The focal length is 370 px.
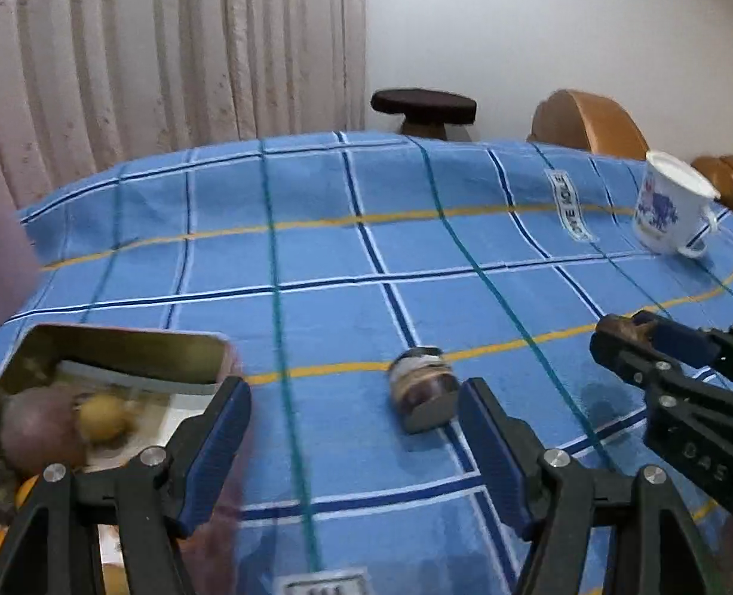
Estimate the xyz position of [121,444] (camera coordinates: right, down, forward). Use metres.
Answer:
(-0.131, 0.081, 0.155)

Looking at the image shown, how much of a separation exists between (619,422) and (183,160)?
1.397ft

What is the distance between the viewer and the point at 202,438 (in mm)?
80

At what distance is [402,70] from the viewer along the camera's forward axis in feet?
7.086

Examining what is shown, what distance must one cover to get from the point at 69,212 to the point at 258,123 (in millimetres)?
1324

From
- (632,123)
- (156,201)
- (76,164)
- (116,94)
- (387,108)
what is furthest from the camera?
(387,108)

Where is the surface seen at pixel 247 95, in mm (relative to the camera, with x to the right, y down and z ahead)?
(-475, -811, 1260)

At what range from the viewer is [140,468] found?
6.5 centimetres

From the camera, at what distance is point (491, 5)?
1.713 meters

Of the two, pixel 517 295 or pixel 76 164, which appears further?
pixel 76 164

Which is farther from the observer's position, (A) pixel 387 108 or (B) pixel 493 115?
(B) pixel 493 115

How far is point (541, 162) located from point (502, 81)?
2.240 meters

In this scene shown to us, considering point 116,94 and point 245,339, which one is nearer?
point 245,339

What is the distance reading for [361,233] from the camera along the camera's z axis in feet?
1.034

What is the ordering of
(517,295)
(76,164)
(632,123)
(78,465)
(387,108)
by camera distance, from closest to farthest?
1. (78,465)
2. (517,295)
3. (76,164)
4. (632,123)
5. (387,108)

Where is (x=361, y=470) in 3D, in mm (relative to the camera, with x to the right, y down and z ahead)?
(-2, 82, 160)

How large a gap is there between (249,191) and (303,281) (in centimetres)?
11.9

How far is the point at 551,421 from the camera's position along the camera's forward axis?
0.179 m

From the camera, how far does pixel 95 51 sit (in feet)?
2.097

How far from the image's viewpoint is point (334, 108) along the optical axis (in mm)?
2012

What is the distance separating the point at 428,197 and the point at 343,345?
0.185 m

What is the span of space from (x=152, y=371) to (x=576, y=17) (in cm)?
273.8

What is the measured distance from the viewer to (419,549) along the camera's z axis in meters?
0.130
